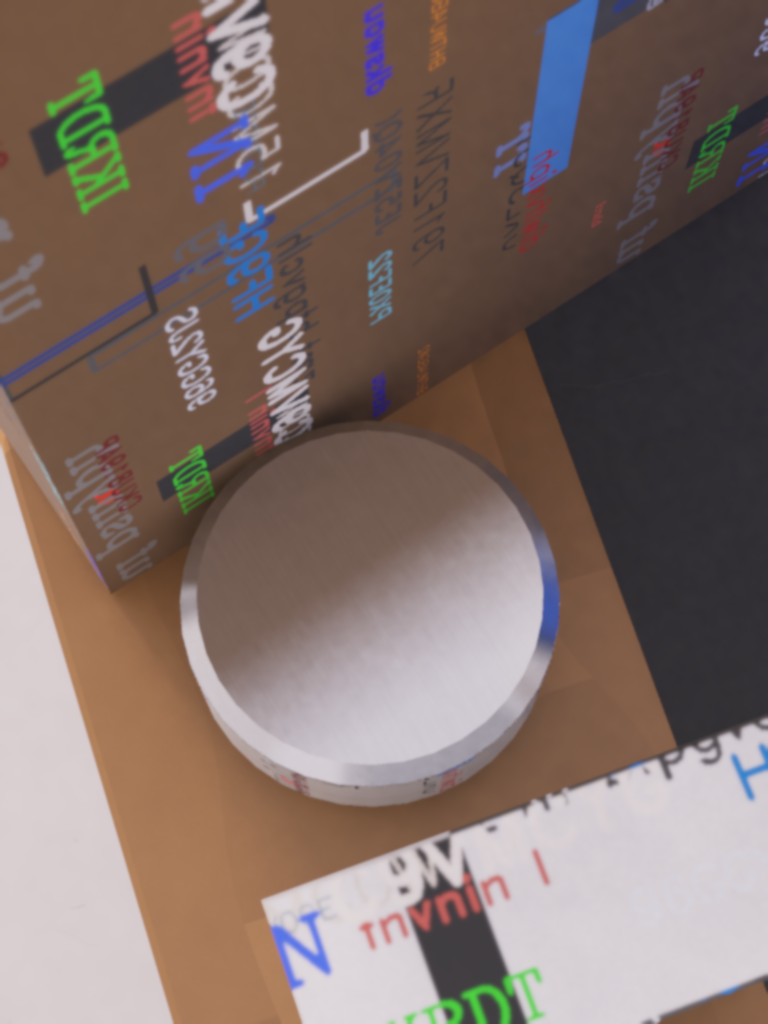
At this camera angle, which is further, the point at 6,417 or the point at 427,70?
the point at 6,417

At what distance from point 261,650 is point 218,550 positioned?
2.5 centimetres

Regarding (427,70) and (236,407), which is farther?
(236,407)

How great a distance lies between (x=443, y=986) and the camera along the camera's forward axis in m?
0.256

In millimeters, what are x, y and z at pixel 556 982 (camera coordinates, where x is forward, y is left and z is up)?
(256, -24, -66)

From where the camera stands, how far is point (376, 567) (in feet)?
1.324

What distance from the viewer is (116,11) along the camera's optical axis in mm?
243

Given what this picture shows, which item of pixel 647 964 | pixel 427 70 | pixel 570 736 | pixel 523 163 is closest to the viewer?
pixel 647 964

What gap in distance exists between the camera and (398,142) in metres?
0.328

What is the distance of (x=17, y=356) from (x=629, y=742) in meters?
0.187

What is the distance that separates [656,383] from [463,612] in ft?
0.303

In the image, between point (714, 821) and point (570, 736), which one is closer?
point (714, 821)

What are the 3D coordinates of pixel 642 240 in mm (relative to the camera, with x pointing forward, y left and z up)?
(457, -65, 69)

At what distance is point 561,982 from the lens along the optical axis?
25.6 cm

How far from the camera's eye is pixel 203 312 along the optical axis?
337 millimetres

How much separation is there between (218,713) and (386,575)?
48 millimetres

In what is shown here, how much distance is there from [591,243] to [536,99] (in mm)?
91

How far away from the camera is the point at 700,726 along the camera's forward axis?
1.401 ft

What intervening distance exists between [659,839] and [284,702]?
0.146 metres

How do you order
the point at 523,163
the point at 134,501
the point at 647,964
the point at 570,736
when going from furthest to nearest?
the point at 570,736, the point at 134,501, the point at 523,163, the point at 647,964

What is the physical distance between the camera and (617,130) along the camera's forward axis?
0.386 metres

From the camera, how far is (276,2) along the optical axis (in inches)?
10.43

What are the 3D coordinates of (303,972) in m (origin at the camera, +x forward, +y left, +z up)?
(0.256, 0.011, -0.065)
